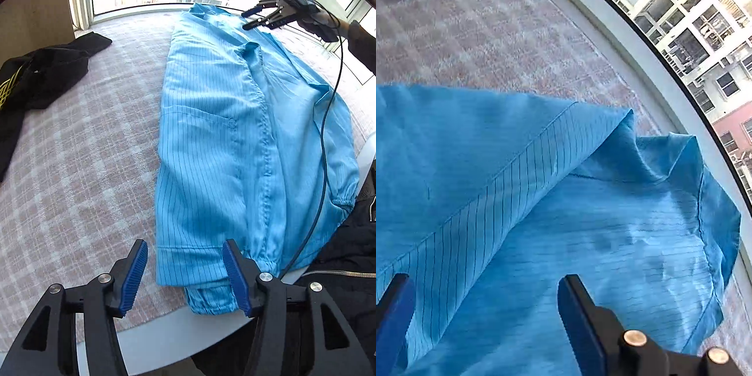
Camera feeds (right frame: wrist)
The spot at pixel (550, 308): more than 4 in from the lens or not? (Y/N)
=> Y
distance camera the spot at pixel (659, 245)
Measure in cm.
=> I'd estimate 26.5 cm.
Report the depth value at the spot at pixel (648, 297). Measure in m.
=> 0.240 m, roughly.
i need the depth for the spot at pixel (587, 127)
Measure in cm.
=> Around 24.4 cm.
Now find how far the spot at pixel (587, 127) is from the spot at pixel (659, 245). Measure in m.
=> roughly 0.122 m
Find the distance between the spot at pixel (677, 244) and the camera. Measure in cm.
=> The spot at pixel (677, 244) sits about 27.7 cm away.
